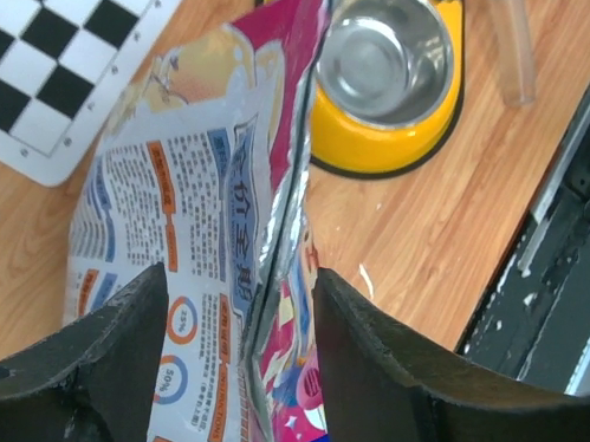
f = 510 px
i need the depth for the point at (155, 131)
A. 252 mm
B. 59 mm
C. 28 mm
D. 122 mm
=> A
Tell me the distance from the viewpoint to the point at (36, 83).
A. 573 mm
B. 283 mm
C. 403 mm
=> C
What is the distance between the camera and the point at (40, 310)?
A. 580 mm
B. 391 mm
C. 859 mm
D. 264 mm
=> B
